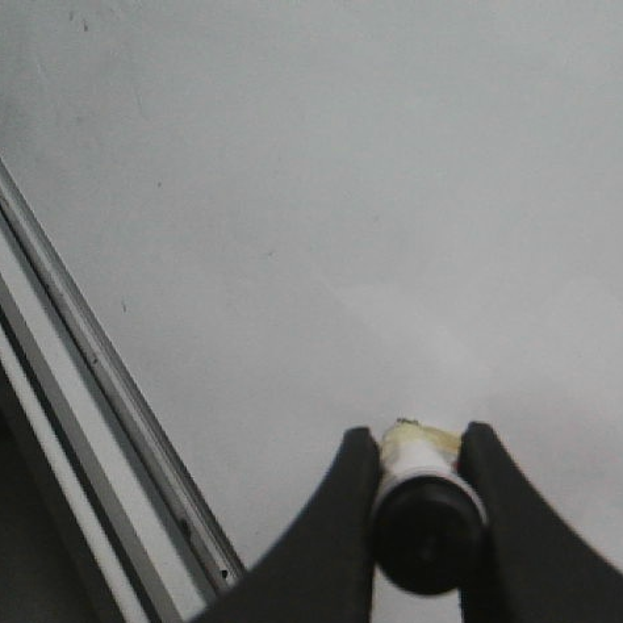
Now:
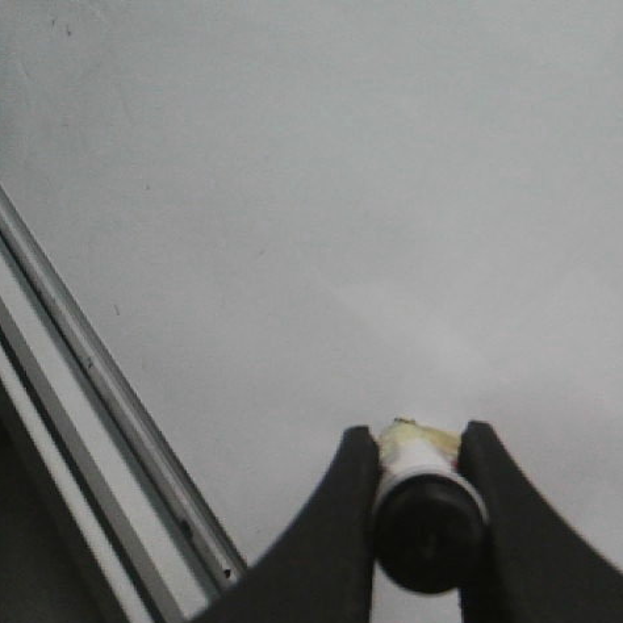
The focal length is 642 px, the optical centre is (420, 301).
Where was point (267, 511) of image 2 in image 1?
[268, 513]
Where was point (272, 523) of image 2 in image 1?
[273, 525]
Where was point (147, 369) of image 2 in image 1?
[153, 366]
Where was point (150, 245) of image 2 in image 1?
[160, 242]
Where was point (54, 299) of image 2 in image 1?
[61, 292]
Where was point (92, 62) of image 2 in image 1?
[108, 58]
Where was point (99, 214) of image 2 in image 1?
[109, 210]
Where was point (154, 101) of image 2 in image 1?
[169, 100]
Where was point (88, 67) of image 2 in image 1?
[104, 63]
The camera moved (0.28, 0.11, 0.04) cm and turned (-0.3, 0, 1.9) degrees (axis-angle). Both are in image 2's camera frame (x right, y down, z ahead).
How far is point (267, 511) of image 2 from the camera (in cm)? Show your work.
Same point in image 1: (268, 513)
Lens distortion: small
Corrected for the turn = (268, 513) rotated by (0.3, 0, -1.9) degrees = (275, 514)
Disparity in x = 275 - 267 = 8 px, too small to triangulate
Depth: about 24.1 cm
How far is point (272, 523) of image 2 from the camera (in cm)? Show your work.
Same point in image 1: (273, 525)
Lens distortion: small
Corrected for the turn = (273, 525) rotated by (0.3, 0, -1.9) degrees = (281, 526)
Disparity in x = 281 - 272 = 9 px, too small to triangulate
Depth: about 24.0 cm
